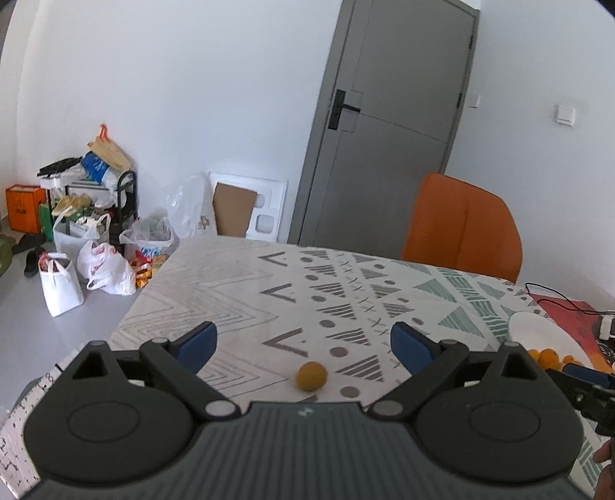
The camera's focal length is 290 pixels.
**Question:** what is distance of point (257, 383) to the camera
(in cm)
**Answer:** Roughly 22.4 centimetres from the viewpoint.

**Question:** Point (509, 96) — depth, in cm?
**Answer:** Roughly 100.8 centimetres from the viewpoint.

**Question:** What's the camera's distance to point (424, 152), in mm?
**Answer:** Its depth is about 1556 millimetres.

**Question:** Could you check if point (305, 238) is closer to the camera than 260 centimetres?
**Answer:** Yes.

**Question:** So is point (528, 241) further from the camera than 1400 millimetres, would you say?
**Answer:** No.

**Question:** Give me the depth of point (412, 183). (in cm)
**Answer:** It's roughly 164.0 centimetres from the lens.

